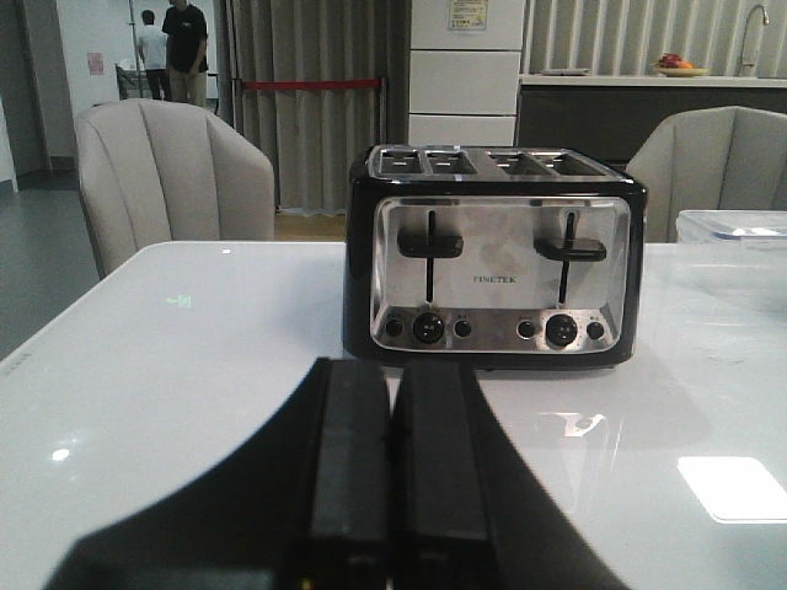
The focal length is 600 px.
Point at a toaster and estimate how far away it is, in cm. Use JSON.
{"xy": [496, 257], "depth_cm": 50.3}
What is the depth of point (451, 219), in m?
0.492
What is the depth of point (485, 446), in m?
0.087
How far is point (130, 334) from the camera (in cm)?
61.1
